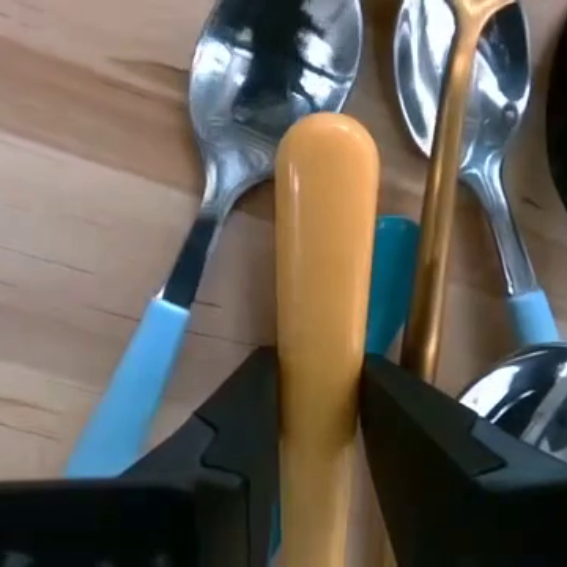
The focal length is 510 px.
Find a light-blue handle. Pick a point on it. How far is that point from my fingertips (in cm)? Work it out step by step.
Where the fingertips would meet: pixel (330, 368), depth ≈ 10.9 cm
Light-blue handle: pixel (115, 433), depth ≈ 10.2 cm
Ahead = object depth − fingertip depth = 10.2 − 10.9 = -0.7 cm
Right of the fingertips ≈ -4.4 cm
Down from the fingertips ≈ 1.2 cm
Total distance = √(ahead² + right² + down²) = √((-0.7)² + (-4.4)² + 1.2²) = 4.6 cm
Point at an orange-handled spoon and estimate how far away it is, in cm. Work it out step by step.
Location: (328, 156)
Edges: (279, 340), (363, 340)
Size in the image = 363 − 279 = 84 px
Real size ≈ 1.5 cm
Distance from the camera = focal length × real size / size in the image = 510 × 1.5 / 84 = 9.1 cm
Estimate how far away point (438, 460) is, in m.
0.067
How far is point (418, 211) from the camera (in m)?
0.107
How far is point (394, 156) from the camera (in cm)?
10.5
